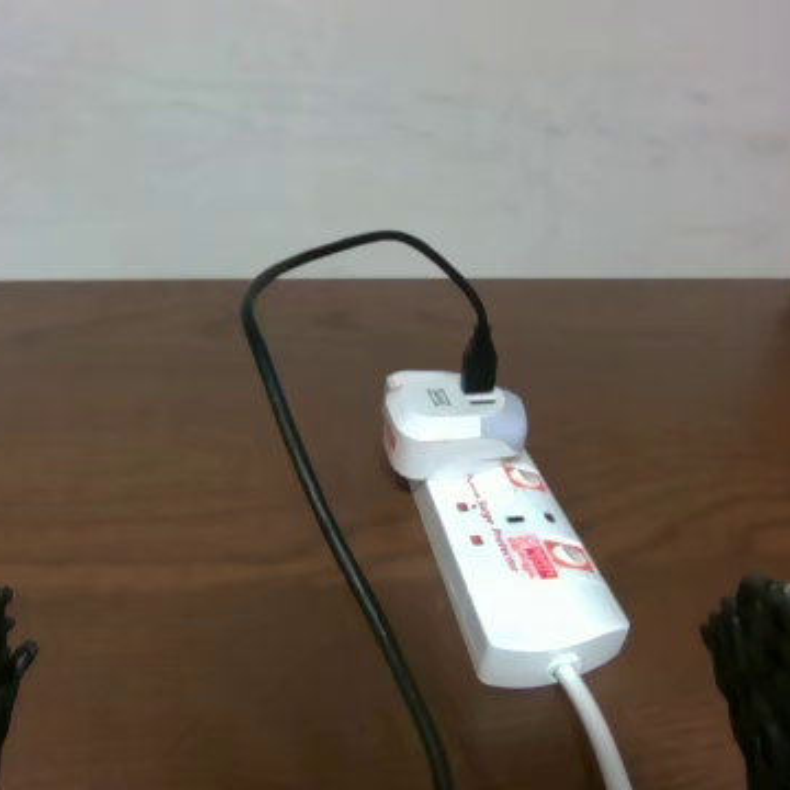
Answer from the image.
Question: Turning the photo 90 degrees so its left edge becomes the bottom, would the socket be above or below the gripper?
1) above
2) below
Answer: 1)

Question: Gripper's leading side when heading for the white adapter, camera view: right or left?
1) right
2) left
Answer: 1)

Question: If the picture were mirrored top-to-bottom, would the white adapter then sit nearer the bottom edge than the socket?
1) no
2) yes
Answer: 2)

